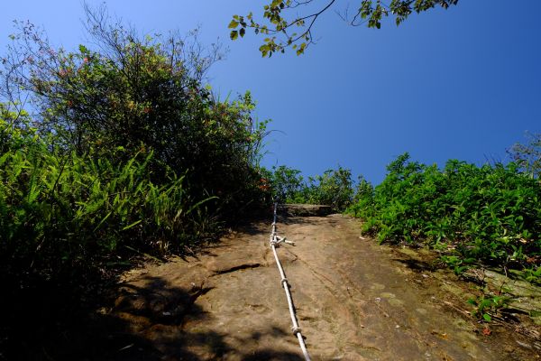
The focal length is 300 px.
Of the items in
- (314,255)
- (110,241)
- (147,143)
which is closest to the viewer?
(110,241)

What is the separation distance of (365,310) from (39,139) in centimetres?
474

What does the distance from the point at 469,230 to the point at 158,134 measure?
4713 millimetres

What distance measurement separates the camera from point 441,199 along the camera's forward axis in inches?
151

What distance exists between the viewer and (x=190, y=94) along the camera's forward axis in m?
5.67

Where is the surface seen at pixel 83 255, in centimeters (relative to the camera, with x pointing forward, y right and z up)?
(251, -154, -62)

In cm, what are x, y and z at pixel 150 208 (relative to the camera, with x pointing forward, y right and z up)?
(360, -142, -34)

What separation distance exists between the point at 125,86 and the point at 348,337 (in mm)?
5133

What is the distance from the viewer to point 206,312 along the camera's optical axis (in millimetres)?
2258

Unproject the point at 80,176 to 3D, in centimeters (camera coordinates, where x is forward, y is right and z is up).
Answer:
(323, -201, 4)

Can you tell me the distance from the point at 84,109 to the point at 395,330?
18.1ft

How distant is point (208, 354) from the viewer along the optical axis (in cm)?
179

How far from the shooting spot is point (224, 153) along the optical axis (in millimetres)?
5641

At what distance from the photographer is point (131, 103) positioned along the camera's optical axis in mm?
5020

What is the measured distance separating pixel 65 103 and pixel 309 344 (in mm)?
5389

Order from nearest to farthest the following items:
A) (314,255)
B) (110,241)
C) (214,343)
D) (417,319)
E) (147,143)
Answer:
1. (214,343)
2. (417,319)
3. (110,241)
4. (314,255)
5. (147,143)

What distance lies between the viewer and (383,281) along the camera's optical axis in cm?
289

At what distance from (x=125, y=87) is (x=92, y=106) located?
0.63 metres

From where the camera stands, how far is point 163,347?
183cm

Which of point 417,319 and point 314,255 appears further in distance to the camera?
point 314,255

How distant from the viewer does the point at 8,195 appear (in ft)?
8.28

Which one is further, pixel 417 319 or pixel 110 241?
pixel 110 241
